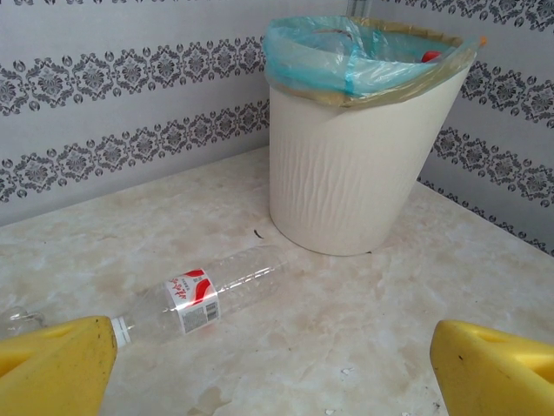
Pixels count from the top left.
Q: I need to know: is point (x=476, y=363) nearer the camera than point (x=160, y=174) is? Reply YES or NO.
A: YES
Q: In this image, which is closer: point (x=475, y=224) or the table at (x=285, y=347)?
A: The table at (x=285, y=347)
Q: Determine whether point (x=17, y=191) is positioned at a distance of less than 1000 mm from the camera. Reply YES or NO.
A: YES
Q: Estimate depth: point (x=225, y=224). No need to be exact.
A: 581 mm
